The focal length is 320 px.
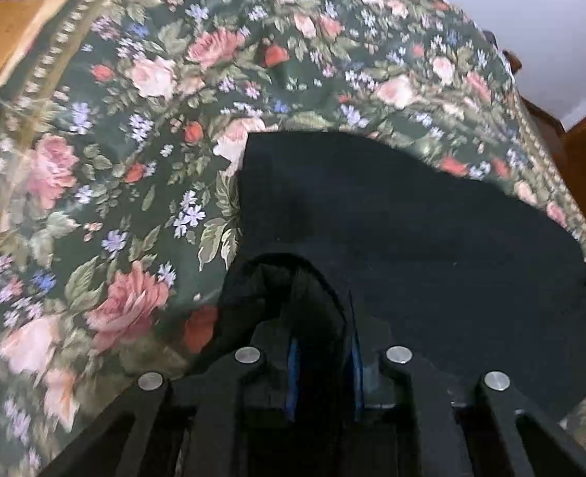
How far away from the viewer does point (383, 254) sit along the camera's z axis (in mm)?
149

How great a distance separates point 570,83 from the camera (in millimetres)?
1274

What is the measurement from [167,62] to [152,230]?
205mm

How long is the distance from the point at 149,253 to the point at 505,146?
12.79 inches

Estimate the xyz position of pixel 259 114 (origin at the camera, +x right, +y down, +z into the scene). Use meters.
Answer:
(-0.025, -0.088, 0.217)

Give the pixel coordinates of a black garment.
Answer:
[427, 232]

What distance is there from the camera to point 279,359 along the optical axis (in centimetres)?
7.7

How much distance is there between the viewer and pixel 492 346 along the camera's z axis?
14.1cm

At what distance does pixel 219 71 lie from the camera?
267 millimetres

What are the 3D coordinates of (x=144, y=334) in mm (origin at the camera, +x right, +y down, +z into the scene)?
(-71, 47, 136)

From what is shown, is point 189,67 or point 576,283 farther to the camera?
point 189,67

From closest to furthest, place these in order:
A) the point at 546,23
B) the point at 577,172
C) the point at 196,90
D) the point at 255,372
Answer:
the point at 255,372 < the point at 196,90 < the point at 546,23 < the point at 577,172

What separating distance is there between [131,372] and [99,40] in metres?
0.309

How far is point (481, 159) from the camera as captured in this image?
0.226 metres

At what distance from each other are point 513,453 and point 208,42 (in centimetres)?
38.5

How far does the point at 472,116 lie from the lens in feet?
0.890

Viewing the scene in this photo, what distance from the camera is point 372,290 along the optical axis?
5.42 inches

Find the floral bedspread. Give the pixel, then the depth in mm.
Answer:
(114, 137), 244 mm

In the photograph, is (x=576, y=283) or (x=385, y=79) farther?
(x=385, y=79)
